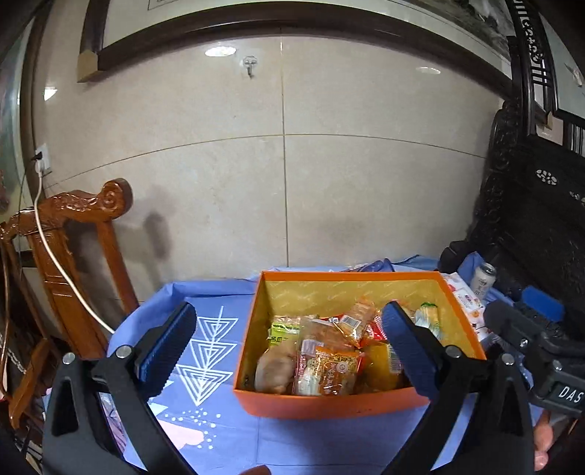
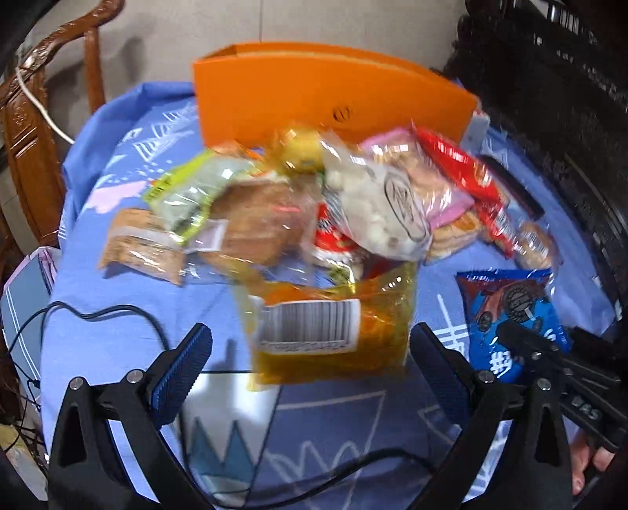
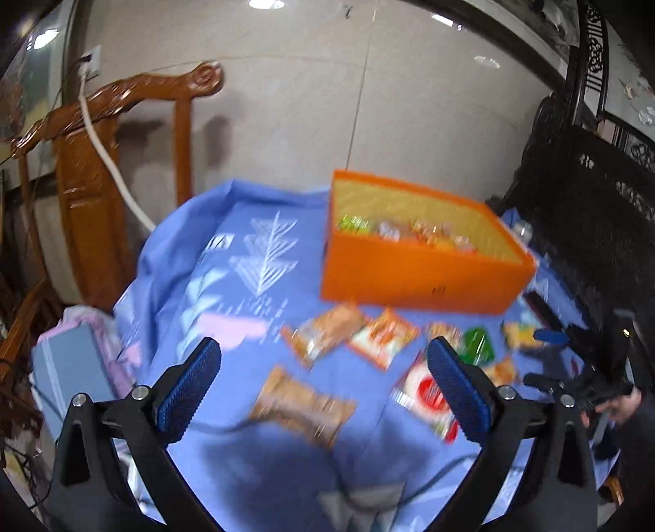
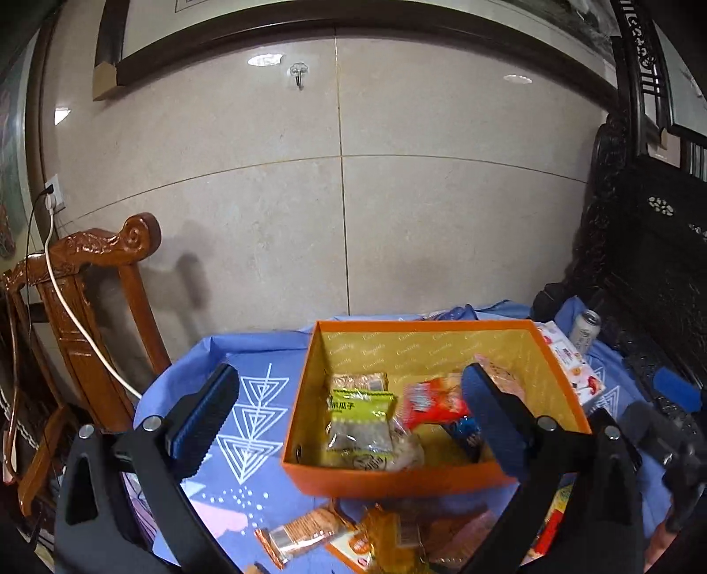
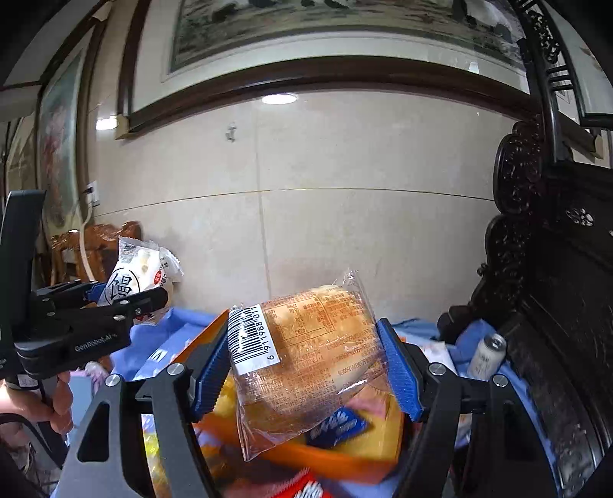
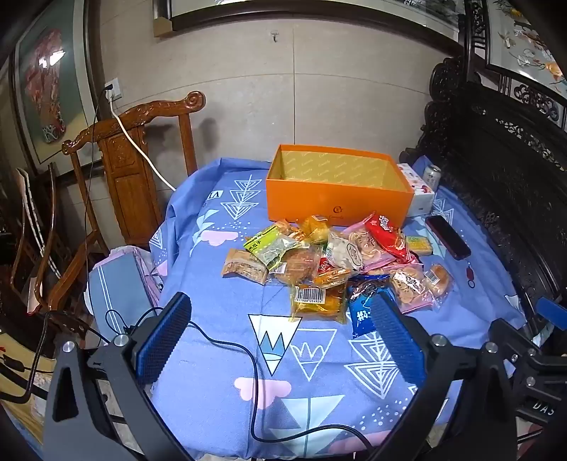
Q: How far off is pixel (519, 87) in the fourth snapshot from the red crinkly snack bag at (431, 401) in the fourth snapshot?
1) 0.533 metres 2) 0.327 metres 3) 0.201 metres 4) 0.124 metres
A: 1
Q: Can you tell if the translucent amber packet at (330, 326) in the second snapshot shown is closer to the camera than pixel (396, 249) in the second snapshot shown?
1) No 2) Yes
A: 2
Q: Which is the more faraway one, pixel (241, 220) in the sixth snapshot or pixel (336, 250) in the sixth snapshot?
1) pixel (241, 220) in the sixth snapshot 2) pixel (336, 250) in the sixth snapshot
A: 1
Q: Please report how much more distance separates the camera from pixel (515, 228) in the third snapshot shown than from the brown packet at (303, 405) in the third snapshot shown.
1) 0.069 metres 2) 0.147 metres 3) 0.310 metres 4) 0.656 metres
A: 3
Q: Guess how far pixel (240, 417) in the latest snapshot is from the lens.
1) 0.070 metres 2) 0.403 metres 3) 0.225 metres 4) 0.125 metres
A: 3
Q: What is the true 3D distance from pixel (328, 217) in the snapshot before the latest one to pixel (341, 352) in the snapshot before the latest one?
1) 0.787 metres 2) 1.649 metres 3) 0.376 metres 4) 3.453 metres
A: 3
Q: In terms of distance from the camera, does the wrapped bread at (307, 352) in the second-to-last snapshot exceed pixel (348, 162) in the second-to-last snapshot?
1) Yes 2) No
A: 2
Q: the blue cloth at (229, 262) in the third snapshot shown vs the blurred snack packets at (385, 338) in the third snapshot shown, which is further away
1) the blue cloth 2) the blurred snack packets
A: 1
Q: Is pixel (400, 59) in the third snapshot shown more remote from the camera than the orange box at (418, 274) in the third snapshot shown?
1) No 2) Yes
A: 2
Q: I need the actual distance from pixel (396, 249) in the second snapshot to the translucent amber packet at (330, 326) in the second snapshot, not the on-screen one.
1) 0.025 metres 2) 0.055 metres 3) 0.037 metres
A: 2
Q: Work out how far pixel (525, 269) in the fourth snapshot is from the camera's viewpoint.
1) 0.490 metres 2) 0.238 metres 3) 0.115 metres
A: 1
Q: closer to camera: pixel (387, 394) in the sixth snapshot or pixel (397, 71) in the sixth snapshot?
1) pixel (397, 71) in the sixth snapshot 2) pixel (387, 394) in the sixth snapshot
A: 2
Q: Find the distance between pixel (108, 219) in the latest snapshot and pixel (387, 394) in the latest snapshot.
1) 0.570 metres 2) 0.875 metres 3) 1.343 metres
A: 3
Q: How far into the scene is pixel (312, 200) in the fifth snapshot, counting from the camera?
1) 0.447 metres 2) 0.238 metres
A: 1
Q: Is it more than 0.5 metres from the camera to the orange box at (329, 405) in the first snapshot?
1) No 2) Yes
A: 1
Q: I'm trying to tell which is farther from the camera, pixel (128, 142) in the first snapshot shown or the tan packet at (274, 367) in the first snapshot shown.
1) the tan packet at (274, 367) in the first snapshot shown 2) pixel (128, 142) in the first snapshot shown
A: 2
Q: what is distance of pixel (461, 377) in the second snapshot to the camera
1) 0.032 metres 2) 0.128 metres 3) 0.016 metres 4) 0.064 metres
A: 4
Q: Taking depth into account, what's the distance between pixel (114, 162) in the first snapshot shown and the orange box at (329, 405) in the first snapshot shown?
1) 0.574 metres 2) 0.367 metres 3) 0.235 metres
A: 1
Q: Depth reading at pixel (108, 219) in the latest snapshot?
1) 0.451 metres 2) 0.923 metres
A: 2
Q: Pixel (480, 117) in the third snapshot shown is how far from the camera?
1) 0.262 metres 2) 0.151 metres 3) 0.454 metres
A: 3
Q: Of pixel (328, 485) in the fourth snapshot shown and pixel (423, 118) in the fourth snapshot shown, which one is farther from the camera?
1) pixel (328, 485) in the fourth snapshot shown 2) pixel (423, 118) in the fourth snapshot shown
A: 2
